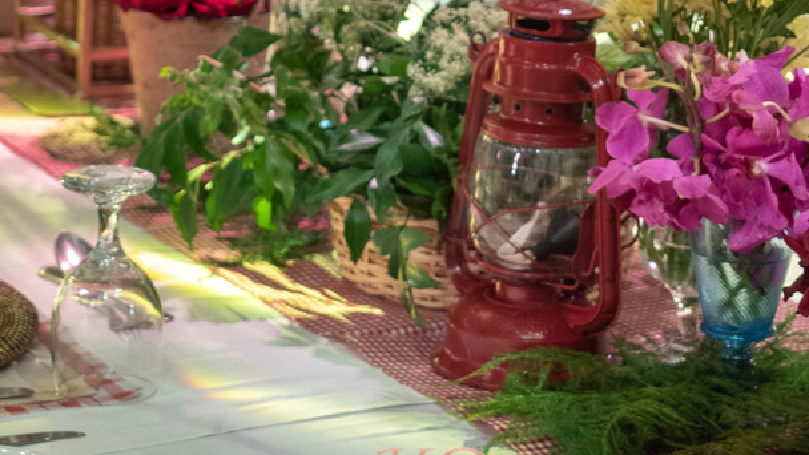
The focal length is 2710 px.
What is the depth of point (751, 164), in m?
1.721
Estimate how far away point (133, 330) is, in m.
1.785
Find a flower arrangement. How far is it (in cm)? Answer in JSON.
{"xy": [331, 111], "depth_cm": 206.1}
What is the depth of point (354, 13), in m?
2.067
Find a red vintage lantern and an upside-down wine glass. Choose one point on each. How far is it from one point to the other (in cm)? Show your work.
Red vintage lantern: pixel (531, 192), depth ≈ 182.0 cm
Upside-down wine glass: pixel (107, 302), depth ≈ 176.9 cm
Difference in the image plane ≈ 28.7 cm
Depth difference = 182.0 − 176.9 = 5.1 cm
Distance = √(difference in the image plane² + depth difference²) = √(28.7² + 5.1²) = 29.1 cm
